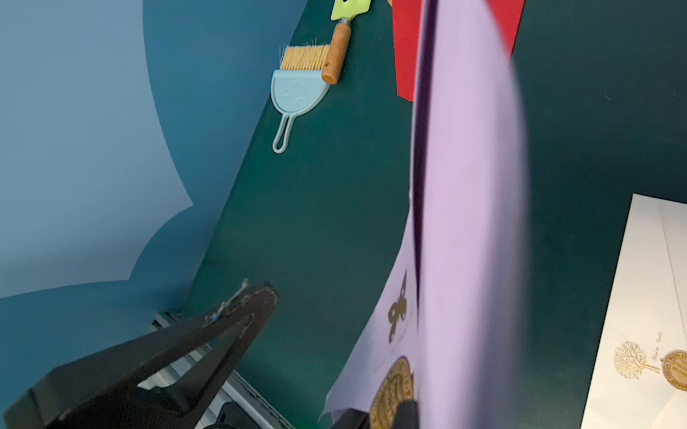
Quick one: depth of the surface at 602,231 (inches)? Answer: Looks like 11.4 in.
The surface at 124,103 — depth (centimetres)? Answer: Depth: 54.3 cm.
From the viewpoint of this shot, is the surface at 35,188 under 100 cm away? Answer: Yes
